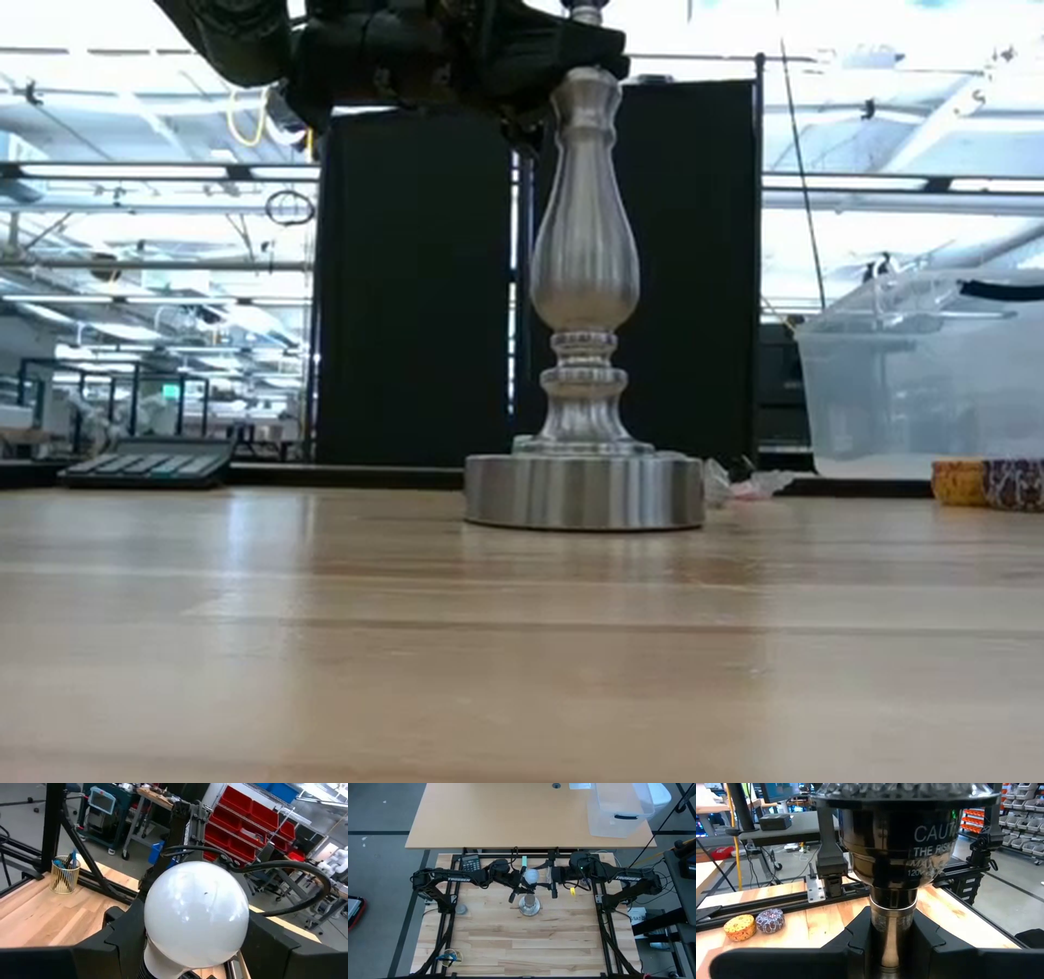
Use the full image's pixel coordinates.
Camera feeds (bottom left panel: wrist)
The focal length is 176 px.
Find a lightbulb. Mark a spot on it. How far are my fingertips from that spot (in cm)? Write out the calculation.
Where the fingertips would meet: at (191, 911), depth ≈ 10.9 cm
Lightbulb: at (197, 912), depth ≈ 8.1 cm
Forward = object depth − fingertip depth = 8.1 − 10.9 = -2.8 cm
Right of the fingertips ≈ 0.0 cm
Down from the fingertips ≈ -0.4 cm
Distance = √(forward² + right² + down²) = √((-2.8)² + 0.0² + (-0.4)²) = 2.8 cm
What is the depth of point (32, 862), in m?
0.61
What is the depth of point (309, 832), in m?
3.89
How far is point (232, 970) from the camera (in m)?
0.60
